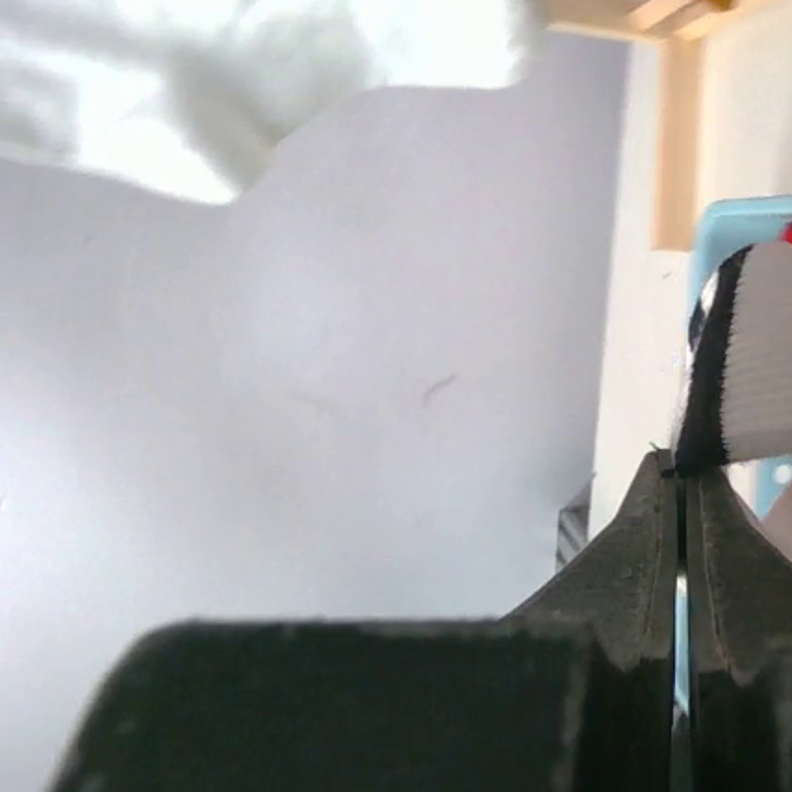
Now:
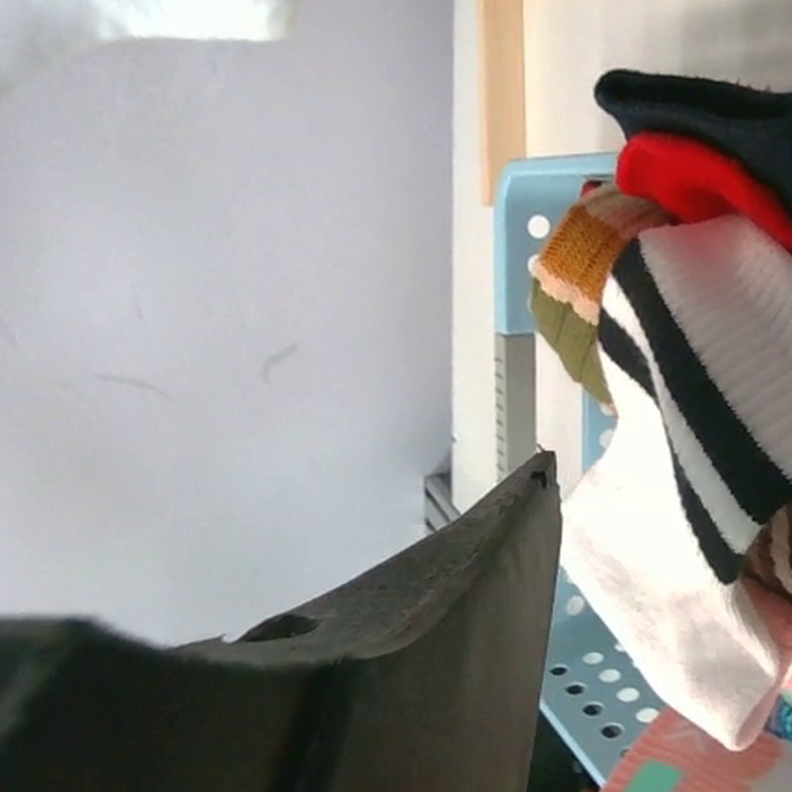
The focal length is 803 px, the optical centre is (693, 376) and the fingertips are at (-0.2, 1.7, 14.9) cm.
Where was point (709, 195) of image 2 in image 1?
out of view
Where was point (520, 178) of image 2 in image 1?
[724, 218]
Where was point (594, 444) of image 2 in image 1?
[770, 481]
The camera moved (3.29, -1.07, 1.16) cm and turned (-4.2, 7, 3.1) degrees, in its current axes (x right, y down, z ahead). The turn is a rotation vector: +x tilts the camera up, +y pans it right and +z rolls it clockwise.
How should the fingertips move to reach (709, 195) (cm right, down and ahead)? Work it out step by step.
In image 1: out of view, so can't triangulate
Estimated depth ~ 15.7 cm
Right of the camera = (x - centre x) * depth / focal length = (709 - 693) * 15.7 / 803 = 0.3 cm
Down from the camera = (y - centre y) * depth / focal length = (195 - 376) * 15.7 / 803 = -3.5 cm
Offset = (right, down, depth) - fingertips = (0.3, -3.5, 15.7) - (-0.2, 1.7, 14.9) = (0.5, -5.2, 0.8) cm
Would the fingertips close on that exact spot? no
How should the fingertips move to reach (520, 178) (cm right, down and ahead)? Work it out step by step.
In image 1: (724, 218)
Lens distortion: small
Without the rotation = (724, 218) rotated by (4.2, -7, -3.1) degrees = (615, 156)
Shift in x = 615 - 520 = 95 px
Pixels from centre = 615 - 693 = -78 px
Depth = (focal length * move right - pixels from centre * move ahead) / shift = (803 * 3.29 - (-78) * 1.16) / 95 = (2641.87 - (-90.48)) / 95 = 2732.35 / 95 = 28.8 cm
Right of the camera = (x - centre x) * depth / focal length = (520 - 693) * 28.8 / 803 = -6.2 cm
Down from the camera = (y - centre y) * depth / focal length = (178 - 376) * 28.8 / 803 = -7.1 cm
Offset = (right, down, depth) - fingertips = (-6.2, -7.1, 28.8) - (-0.2, 1.7, 14.9) = (-6.0, -8.8, 13.9) cm
Would the fingertips close on that exact spot? no
